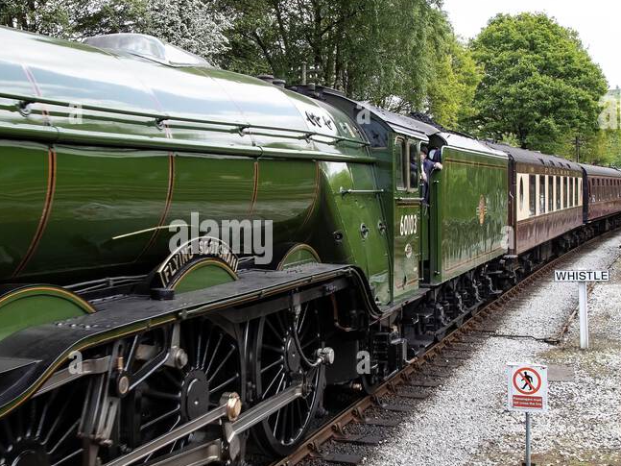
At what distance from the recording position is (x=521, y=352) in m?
12.3

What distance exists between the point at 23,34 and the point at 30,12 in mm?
16222

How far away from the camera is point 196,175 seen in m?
5.31

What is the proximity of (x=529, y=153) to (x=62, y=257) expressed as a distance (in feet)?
59.6

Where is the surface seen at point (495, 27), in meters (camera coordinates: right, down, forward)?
(12.92, -14.46, 58.08)

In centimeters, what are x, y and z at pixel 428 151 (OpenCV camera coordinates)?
(161, -112, 1115)

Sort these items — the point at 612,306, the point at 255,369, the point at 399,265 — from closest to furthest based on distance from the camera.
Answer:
the point at 255,369 < the point at 399,265 < the point at 612,306

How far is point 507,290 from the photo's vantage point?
58.9 feet

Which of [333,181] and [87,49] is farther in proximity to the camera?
[333,181]

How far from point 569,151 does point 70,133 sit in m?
69.9

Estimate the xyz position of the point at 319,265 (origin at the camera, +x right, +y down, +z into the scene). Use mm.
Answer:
(70, 308, 7264)

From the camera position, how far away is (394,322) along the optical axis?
33.0 ft

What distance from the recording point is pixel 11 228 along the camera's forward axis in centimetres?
381

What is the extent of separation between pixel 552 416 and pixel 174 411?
5.66 m

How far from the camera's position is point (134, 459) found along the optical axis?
4152mm

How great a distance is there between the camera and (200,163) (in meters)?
5.33

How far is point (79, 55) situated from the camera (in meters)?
4.64

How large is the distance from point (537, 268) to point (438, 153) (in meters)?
12.7

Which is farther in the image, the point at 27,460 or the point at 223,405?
the point at 223,405

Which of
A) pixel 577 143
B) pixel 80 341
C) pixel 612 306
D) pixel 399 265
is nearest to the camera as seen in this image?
pixel 80 341

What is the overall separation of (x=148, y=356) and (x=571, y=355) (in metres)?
8.97

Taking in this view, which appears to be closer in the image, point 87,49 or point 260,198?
point 87,49

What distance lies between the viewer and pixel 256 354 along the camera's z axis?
19.8 feet
